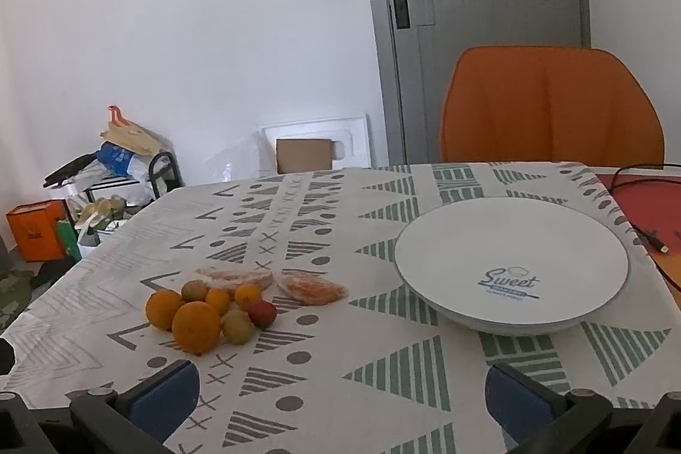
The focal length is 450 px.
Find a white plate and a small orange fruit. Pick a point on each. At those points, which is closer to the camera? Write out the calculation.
White plate: pixel (505, 265), depth ≈ 40.0 cm
Small orange fruit: pixel (198, 320), depth ≈ 34.9 cm
Compare the depths: 34.9 < 40.0
Answer: small orange fruit
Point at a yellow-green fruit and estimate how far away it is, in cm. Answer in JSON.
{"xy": [237, 328], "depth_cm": 36.1}
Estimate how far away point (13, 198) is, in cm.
228.3
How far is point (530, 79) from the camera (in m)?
0.809
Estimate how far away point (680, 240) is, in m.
0.403
